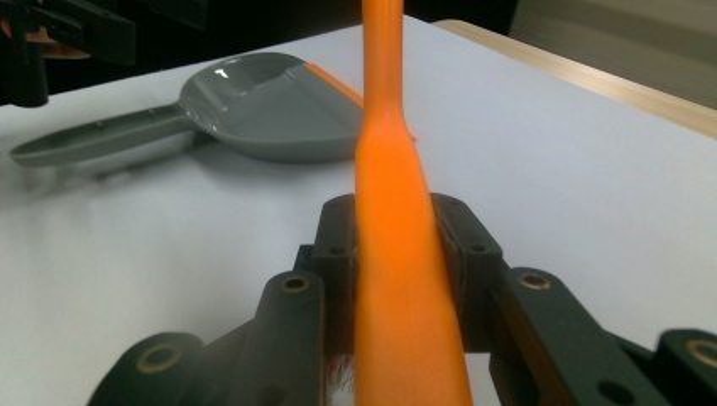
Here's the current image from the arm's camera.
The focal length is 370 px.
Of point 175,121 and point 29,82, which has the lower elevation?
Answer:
Point 175,121.
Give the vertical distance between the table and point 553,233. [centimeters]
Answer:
0.0 cm.
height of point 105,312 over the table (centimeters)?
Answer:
0.0 cm.
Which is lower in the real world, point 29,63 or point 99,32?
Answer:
Point 29,63.
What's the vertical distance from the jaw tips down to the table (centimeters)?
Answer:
8.0 cm.
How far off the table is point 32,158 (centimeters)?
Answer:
3.6 cm.
